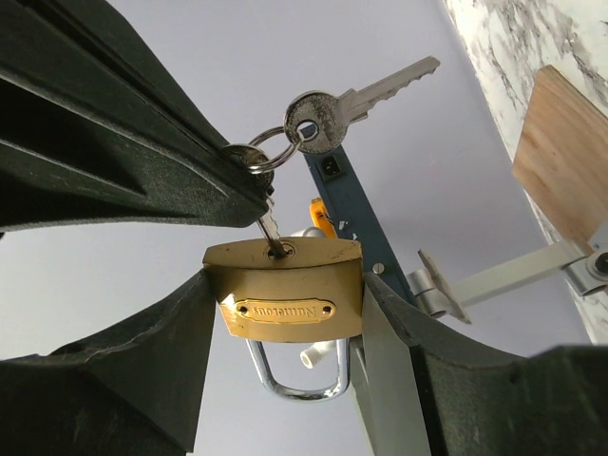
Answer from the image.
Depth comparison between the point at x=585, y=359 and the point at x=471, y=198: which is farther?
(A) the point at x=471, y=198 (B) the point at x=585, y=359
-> (A) the point at x=471, y=198
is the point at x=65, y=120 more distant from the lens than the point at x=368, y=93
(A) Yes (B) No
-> (B) No
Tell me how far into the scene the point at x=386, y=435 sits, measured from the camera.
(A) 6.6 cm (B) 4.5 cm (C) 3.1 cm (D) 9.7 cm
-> (D) 9.7 cm
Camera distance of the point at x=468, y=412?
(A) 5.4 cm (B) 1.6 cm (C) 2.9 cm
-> (A) 5.4 cm
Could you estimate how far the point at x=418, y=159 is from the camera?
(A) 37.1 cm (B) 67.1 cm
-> (B) 67.1 cm
